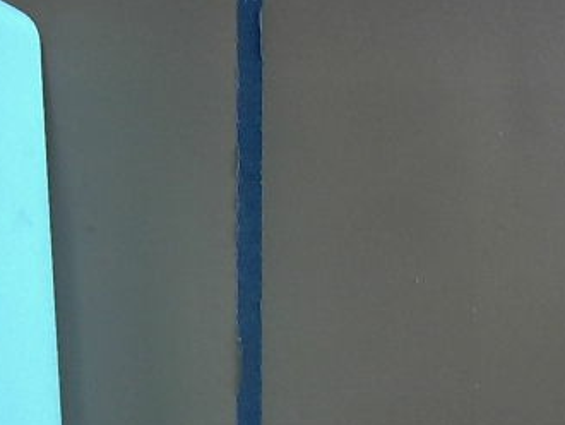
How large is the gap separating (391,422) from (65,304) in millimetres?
140

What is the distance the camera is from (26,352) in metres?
0.293

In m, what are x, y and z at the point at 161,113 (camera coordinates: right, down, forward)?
(-0.047, -0.039, 0.318)

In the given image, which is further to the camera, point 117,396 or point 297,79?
point 117,396

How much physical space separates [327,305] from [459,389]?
0.066 meters

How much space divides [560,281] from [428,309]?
5.6 cm

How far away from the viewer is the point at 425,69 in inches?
12.19

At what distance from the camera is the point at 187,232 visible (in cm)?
32.5

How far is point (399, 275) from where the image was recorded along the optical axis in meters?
0.323

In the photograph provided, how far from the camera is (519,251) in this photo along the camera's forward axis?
0.319 meters

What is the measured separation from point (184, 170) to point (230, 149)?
0.020 metres

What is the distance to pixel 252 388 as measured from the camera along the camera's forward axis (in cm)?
33.3

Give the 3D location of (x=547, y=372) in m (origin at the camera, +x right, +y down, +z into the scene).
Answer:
(0.111, 0.068, 0.326)

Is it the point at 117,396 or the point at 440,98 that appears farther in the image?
the point at 117,396

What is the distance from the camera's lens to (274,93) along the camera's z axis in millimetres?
314

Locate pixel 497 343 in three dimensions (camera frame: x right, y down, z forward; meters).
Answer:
(0.089, 0.055, 0.325)

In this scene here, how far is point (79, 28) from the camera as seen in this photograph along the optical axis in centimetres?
31.4

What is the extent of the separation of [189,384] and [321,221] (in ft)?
0.279

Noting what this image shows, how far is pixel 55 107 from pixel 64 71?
1.4cm

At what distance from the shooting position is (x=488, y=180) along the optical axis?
0.315 meters
